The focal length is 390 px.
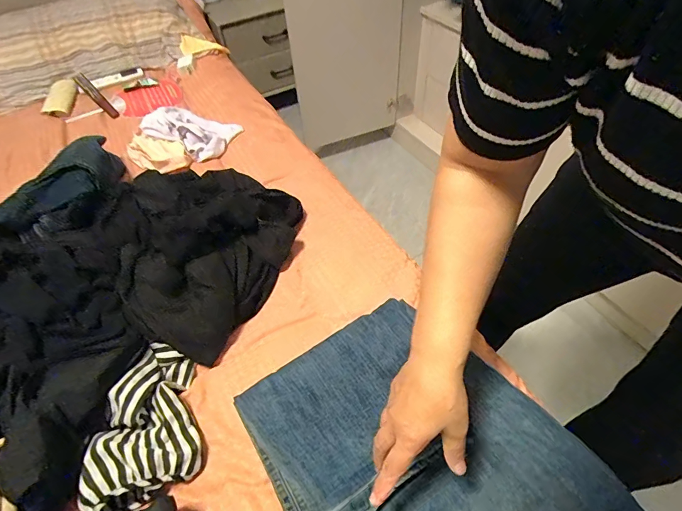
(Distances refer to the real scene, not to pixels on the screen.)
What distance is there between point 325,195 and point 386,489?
572 millimetres

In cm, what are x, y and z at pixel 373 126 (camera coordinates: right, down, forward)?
(13.9, -55.9, 170.1)

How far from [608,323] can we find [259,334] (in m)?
1.046

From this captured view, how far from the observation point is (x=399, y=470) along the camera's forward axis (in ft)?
1.210

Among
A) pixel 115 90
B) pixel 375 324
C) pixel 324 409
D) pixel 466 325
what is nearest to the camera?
pixel 466 325

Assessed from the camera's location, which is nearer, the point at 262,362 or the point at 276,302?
the point at 262,362

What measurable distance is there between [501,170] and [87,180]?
745 mm

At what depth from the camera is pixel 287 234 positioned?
71.1 cm

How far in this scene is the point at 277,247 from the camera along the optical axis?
690 millimetres

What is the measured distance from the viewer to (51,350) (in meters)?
0.540

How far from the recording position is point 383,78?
1.561 m

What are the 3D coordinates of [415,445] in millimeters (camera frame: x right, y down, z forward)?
(70, 178, 360)

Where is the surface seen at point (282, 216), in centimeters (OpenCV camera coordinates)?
(-11.1, -7.3, 73.5)

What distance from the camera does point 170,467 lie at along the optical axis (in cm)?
46.9

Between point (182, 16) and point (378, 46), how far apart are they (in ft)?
2.322

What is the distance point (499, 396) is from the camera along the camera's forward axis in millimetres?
485

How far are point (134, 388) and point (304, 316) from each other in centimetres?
26.4

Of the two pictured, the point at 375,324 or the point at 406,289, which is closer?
the point at 375,324

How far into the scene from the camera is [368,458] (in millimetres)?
467

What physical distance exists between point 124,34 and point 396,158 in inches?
44.20

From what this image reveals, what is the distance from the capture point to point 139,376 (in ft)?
1.797

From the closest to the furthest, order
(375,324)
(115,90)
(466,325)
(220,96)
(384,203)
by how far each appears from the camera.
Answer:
(466,325)
(375,324)
(220,96)
(115,90)
(384,203)

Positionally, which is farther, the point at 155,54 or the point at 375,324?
the point at 155,54
